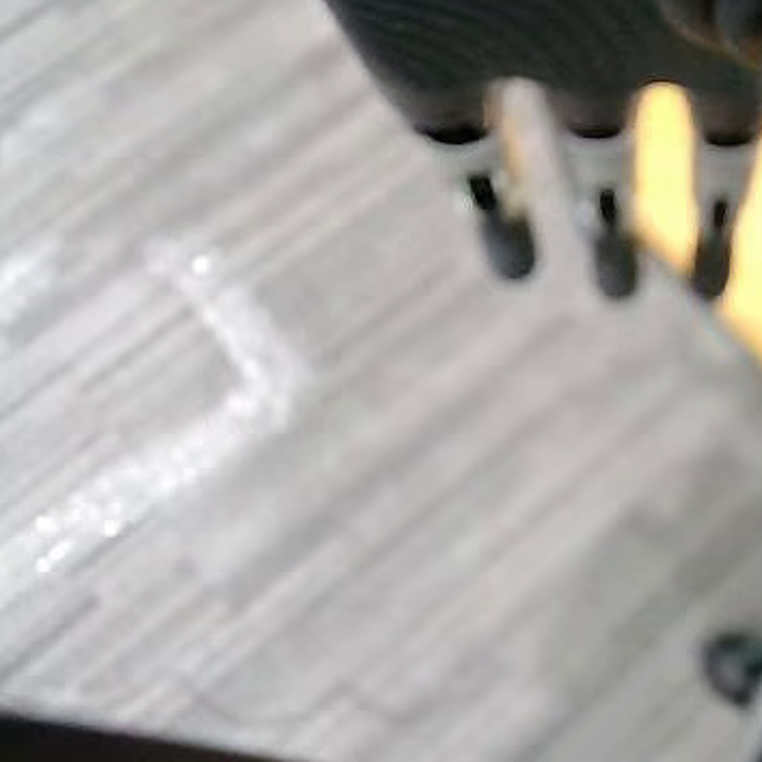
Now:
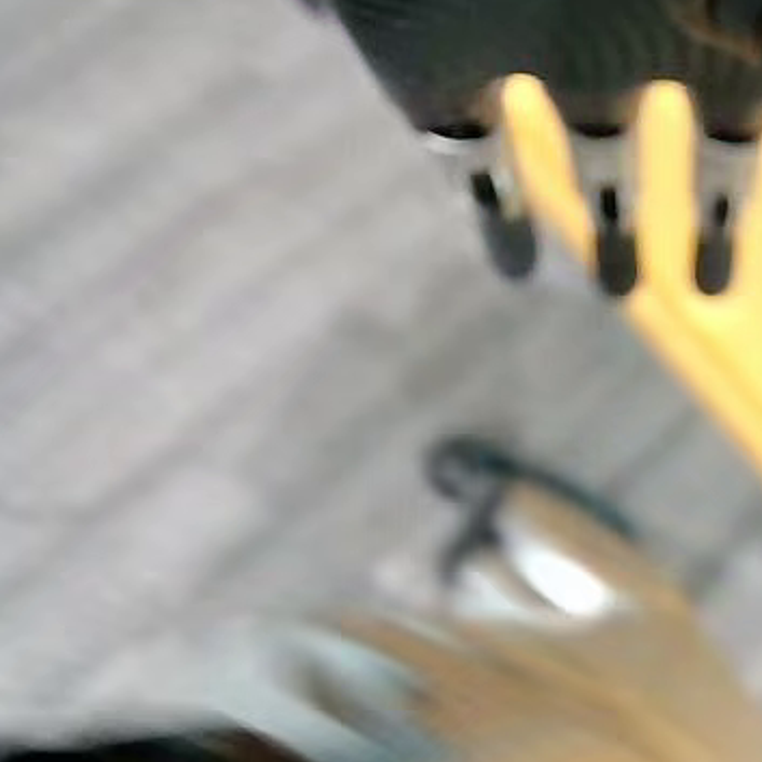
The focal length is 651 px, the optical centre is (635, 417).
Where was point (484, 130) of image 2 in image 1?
on the gripper
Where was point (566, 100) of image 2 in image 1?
on the gripper
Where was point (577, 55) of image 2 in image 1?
on the gripper
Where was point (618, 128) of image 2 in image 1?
on the gripper
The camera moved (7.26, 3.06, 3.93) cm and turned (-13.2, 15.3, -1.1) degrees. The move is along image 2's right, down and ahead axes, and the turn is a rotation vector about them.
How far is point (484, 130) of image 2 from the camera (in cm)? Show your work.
In image 1: it moves with the camera, so can't triangulate
Depth ≈ 12.0 cm
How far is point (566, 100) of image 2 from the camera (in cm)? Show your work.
In image 1: it moves with the camera, so can't triangulate
Depth ≈ 10.3 cm
